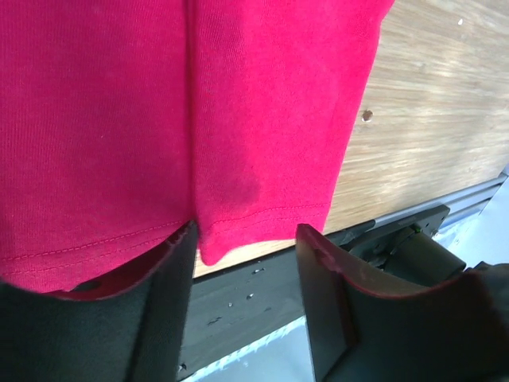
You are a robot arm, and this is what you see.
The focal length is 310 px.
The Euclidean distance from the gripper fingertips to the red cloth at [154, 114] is 7 cm.
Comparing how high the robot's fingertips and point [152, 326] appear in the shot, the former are higher.
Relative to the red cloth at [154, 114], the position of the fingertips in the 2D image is lower.
